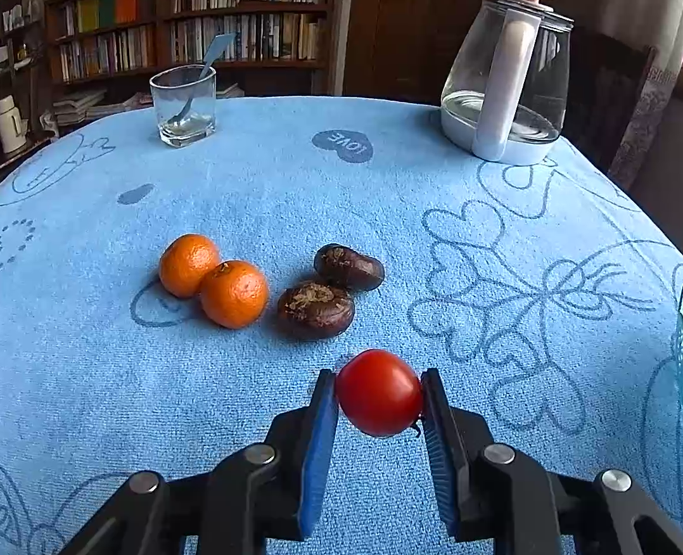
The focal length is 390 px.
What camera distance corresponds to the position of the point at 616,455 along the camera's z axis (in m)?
0.162

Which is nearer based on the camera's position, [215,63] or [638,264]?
[638,264]

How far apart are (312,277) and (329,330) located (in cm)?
5.7

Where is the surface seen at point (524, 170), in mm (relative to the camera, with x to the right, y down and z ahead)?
(203, -122, 391)

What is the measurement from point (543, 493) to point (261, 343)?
177mm

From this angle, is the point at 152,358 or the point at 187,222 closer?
the point at 152,358

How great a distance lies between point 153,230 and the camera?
0.274 meters

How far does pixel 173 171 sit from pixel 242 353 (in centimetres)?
22.0

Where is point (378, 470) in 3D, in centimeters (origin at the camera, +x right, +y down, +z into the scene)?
(1.6, 9.0, 16.5)

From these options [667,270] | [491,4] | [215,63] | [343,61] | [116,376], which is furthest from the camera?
[343,61]

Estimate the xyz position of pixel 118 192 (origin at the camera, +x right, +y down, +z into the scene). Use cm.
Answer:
(-20.5, -7.7, 30.9)

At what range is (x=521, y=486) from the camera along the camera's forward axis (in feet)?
0.199

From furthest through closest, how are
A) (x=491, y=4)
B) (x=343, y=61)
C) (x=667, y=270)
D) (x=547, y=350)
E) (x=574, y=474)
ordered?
(x=343, y=61)
(x=491, y=4)
(x=667, y=270)
(x=547, y=350)
(x=574, y=474)

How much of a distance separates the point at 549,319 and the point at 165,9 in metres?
1.951

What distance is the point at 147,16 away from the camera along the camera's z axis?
137.8 cm

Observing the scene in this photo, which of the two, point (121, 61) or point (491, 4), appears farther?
point (121, 61)

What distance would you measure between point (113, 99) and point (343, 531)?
2.319 metres

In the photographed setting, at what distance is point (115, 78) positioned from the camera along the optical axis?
65.00 inches

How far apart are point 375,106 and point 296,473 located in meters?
0.492

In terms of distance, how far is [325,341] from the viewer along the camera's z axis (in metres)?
0.218

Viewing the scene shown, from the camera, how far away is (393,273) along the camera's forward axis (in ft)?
0.856

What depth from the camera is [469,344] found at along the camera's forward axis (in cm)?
21.9

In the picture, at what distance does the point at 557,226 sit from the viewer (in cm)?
31.2
